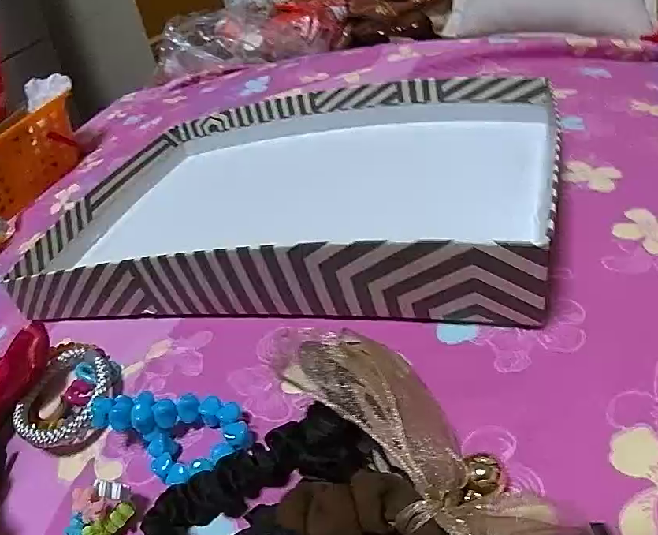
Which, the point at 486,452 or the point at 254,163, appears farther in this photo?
the point at 254,163

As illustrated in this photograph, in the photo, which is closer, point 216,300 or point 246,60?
point 216,300

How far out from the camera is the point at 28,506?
165 mm

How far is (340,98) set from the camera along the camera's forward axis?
37.2 centimetres

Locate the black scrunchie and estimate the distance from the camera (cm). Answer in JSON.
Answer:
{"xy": [233, 487], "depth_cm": 13.4}

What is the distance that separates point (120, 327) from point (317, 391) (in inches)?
6.30

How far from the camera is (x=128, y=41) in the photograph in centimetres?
147.9

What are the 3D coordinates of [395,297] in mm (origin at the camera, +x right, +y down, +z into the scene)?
(24, 11, 177)

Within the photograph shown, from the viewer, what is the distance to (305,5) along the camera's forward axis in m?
0.999

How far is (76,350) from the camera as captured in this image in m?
0.216

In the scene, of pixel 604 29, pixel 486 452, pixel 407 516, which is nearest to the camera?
pixel 407 516

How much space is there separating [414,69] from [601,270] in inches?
14.99

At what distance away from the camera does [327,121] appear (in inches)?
15.23

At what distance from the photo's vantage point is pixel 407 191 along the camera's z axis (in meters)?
0.273

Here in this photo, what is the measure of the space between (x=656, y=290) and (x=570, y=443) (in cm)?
8.7

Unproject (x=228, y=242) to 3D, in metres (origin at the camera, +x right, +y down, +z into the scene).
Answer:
(-0.058, -0.016, 0.279)

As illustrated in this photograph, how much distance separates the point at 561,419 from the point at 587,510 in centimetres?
3.2

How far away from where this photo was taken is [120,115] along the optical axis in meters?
0.807
